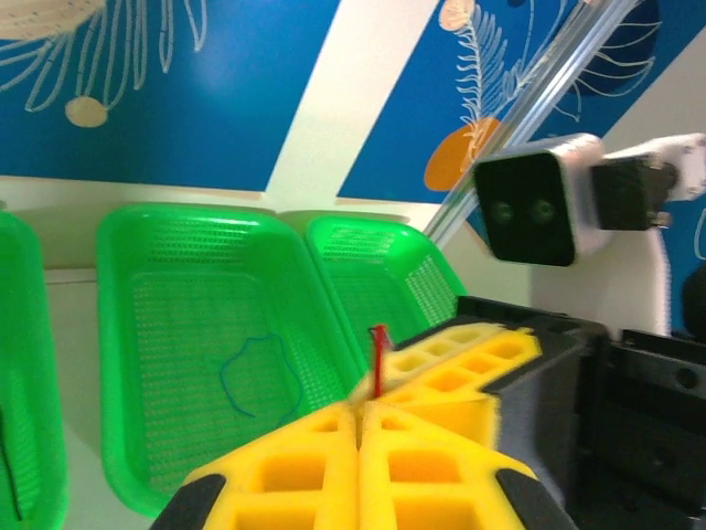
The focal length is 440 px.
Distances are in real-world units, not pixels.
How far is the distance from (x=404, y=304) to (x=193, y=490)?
28.85 inches

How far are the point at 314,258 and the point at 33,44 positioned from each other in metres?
0.380

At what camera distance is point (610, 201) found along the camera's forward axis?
0.444ft

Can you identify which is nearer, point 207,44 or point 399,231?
point 207,44

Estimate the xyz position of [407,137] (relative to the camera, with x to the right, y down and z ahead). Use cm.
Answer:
(8.3, -19.6, 67.0)

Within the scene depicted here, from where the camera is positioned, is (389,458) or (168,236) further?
(168,236)

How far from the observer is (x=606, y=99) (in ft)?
2.105

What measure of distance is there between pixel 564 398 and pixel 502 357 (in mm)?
20

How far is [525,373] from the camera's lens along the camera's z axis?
0.115 meters

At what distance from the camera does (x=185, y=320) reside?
56.7 cm

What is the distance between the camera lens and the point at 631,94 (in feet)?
2.015

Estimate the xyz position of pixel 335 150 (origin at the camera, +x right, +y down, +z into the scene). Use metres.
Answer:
(-0.026, -0.164, 0.628)

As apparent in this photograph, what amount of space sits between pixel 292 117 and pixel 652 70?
1.637 ft

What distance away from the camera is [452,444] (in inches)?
2.85

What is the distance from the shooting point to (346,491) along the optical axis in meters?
0.060

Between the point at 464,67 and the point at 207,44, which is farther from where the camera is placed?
the point at 464,67

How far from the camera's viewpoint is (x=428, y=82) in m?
0.603

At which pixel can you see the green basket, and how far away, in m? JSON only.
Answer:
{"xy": [177, 298], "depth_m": 0.585}
